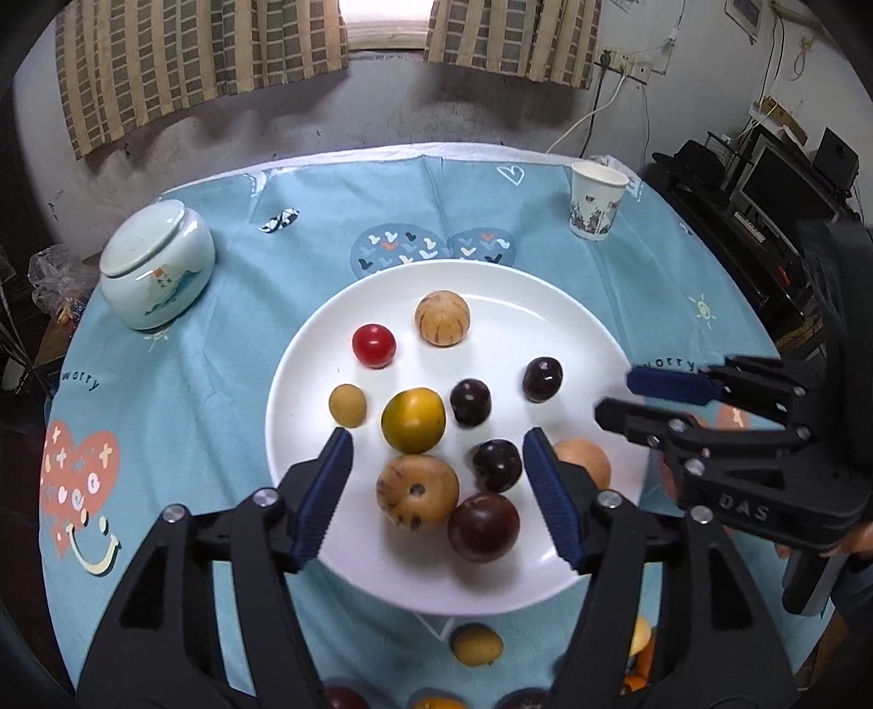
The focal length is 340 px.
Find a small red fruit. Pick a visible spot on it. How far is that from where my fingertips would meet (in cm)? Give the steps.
Where the fingertips would meet: pixel (435, 433), depth ≈ 13.1 cm
Small red fruit: pixel (374, 346), depth ≈ 22.4 cm
Forward = object depth − fingertip depth = 22.4 − 13.1 = 9.3 cm
Right of the fingertips ≈ -4.1 cm
Down from the fingertips ≈ -3.5 cm
Distance = √(forward² + right² + down²) = √(9.3² + (-4.1)² + (-3.5)²) = 10.7 cm
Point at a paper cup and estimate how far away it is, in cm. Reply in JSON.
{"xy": [598, 185], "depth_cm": 30.6}
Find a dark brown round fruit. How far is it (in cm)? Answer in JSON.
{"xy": [483, 525], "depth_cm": 15.0}
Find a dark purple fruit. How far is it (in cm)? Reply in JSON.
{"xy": [495, 458], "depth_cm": 18.5}
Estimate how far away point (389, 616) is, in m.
0.15
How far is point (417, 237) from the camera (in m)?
0.33
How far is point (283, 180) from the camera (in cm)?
38.3
